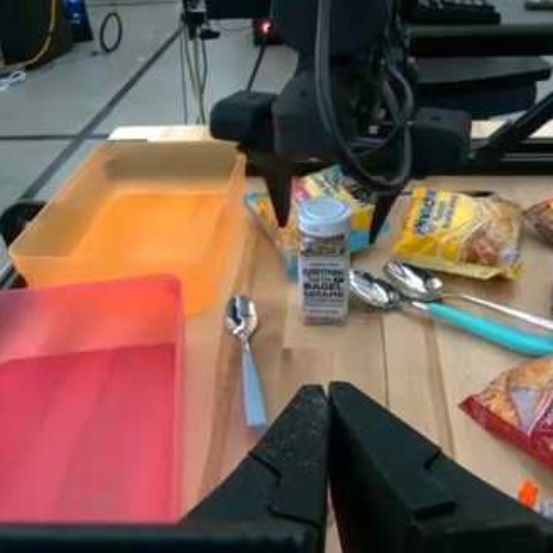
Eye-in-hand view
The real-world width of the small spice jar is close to 42mm.
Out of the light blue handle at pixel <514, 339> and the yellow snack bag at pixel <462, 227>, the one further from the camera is the yellow snack bag.
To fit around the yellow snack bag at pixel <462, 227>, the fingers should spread 108mm.
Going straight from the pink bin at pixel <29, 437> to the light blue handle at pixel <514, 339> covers 392mm.
